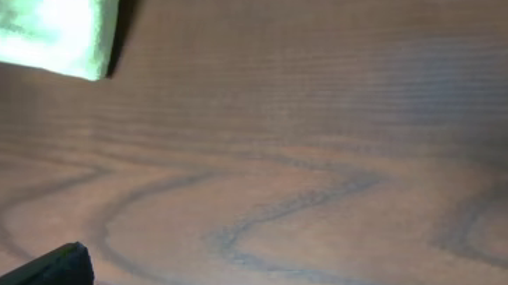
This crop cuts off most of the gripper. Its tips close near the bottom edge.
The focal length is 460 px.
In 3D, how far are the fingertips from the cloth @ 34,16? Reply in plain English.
Measured from the fingertips, the cloth @ 34,16 is 14.2 in away.
